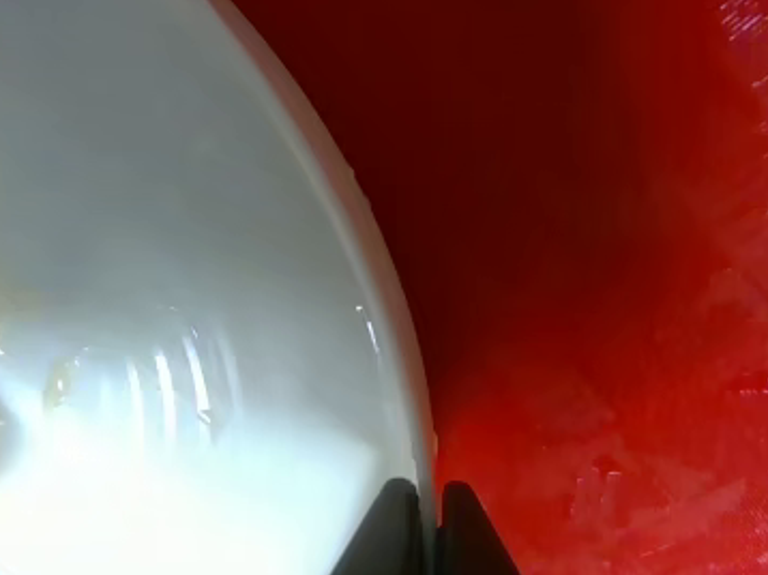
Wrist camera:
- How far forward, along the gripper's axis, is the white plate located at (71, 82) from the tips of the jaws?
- 1.4 in
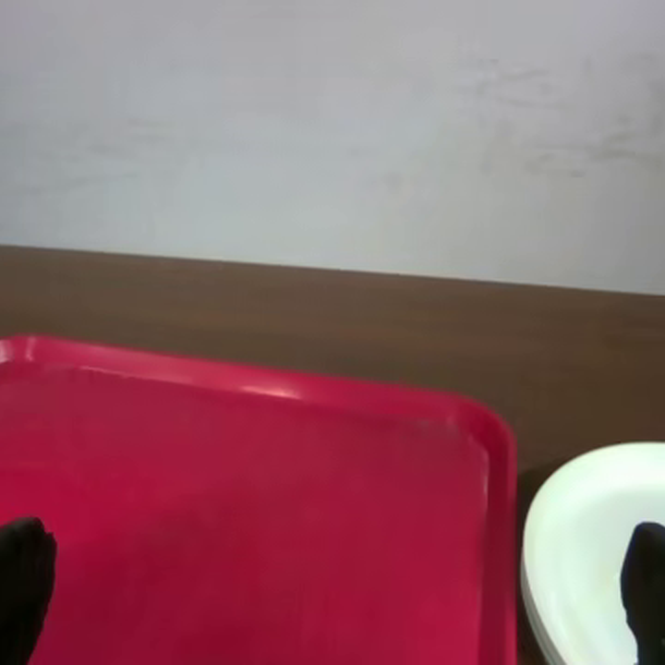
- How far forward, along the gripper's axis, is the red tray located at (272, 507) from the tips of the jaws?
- 7.6 in
